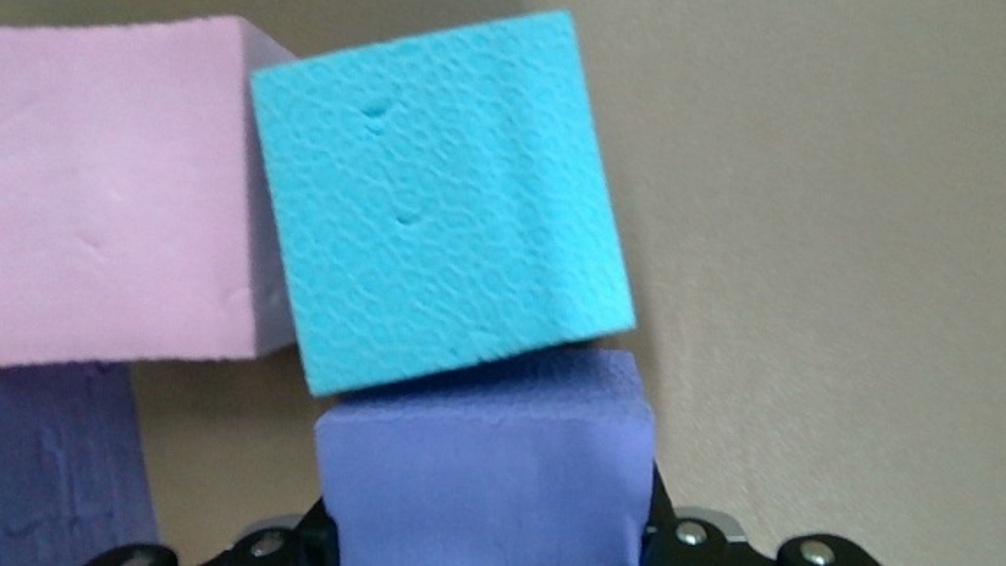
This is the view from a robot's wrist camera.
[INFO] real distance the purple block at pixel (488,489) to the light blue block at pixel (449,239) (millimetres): 43
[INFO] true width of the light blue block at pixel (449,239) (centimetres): 5.7
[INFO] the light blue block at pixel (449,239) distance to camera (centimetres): 11.9
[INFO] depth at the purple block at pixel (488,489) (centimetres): 11.5
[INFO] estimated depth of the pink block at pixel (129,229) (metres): 0.121
